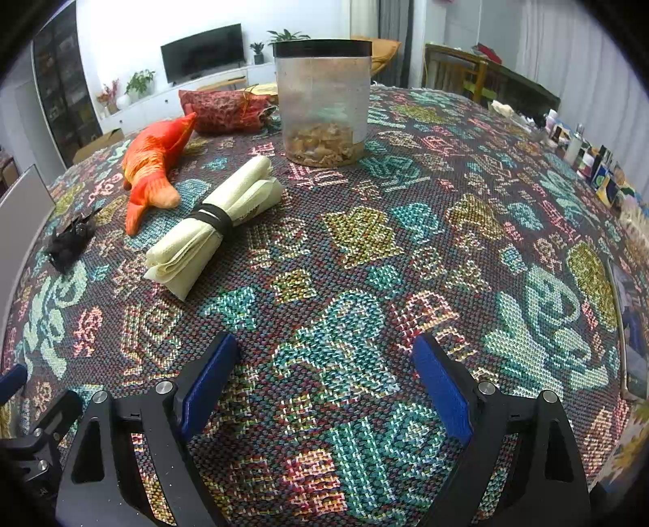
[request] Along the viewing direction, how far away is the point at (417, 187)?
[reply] About 0.188 meters
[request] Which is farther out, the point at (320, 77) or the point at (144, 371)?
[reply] The point at (320, 77)
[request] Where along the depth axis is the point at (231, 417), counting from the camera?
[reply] About 0.092 meters
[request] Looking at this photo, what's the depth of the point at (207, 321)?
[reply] About 0.122 meters
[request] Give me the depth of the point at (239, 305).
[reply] About 0.127 meters
